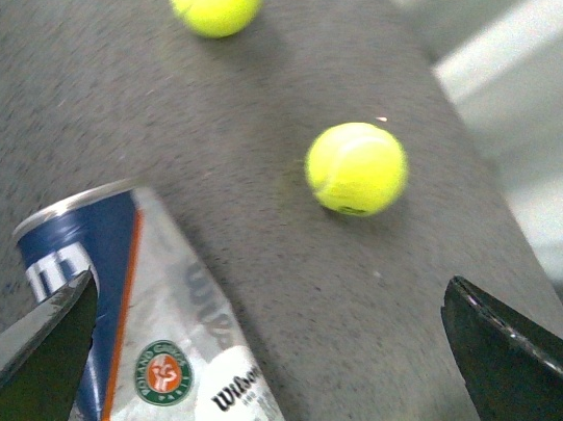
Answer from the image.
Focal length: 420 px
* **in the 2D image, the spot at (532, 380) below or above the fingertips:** below
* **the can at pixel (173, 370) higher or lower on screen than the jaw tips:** lower
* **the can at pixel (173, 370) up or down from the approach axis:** down
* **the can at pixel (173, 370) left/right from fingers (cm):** 3.4 left
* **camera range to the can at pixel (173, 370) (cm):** 18.8
